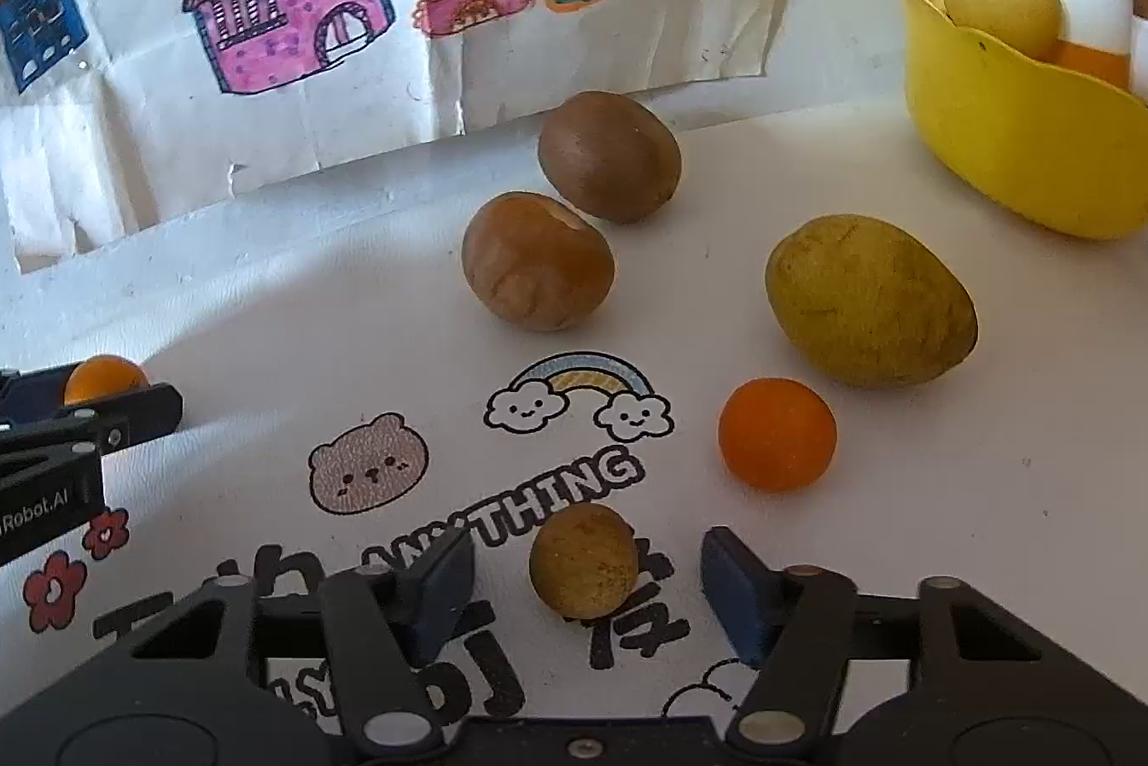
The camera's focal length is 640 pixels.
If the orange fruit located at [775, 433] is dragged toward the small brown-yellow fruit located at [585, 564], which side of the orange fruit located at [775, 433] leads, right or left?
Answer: left
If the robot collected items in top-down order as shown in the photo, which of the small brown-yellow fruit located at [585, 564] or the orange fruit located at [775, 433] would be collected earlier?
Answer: the orange fruit
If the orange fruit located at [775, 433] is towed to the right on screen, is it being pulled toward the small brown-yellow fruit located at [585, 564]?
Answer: no
